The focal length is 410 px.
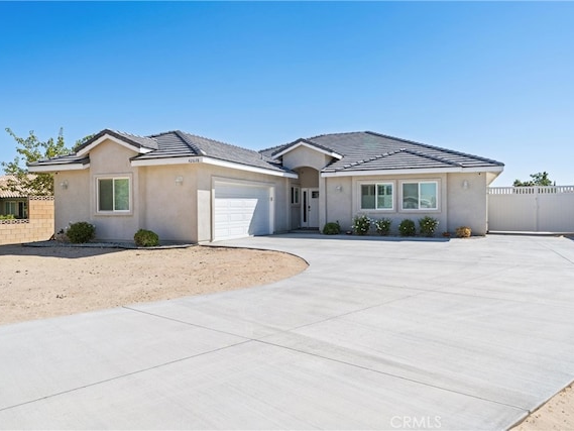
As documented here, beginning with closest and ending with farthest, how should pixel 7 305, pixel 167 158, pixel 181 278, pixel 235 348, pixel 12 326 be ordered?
pixel 235 348 < pixel 12 326 < pixel 7 305 < pixel 181 278 < pixel 167 158

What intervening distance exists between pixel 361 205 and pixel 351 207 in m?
0.53

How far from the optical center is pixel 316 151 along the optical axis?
22.3 m

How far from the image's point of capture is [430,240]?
17.5 metres

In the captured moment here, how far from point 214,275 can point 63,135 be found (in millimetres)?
26599

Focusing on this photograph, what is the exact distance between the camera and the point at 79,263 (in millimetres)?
12460

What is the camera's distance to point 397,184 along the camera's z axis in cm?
2017

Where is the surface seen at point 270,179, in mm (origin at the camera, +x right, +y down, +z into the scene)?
(-832, -1909, 21429)

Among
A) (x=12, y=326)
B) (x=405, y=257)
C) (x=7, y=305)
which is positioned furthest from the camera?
(x=405, y=257)

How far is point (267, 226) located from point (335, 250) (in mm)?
7819

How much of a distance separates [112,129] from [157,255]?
638cm

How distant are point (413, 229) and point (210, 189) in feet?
31.6

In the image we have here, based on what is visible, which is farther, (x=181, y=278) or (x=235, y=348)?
(x=181, y=278)

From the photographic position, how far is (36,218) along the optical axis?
69.9 ft

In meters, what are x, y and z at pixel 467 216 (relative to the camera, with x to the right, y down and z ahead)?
(8.54, 0.05, 19.07)

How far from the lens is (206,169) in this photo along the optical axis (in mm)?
16559

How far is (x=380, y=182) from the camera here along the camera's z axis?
20.5 m

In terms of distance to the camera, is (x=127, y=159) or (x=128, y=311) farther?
(x=127, y=159)

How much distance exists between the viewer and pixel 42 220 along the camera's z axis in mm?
21168

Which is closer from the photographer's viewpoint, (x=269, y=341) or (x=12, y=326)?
(x=269, y=341)

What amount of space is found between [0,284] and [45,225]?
13304 millimetres

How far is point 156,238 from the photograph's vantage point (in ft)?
52.7

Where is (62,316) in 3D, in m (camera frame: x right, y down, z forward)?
(-3.41, 1.53, 6.26)
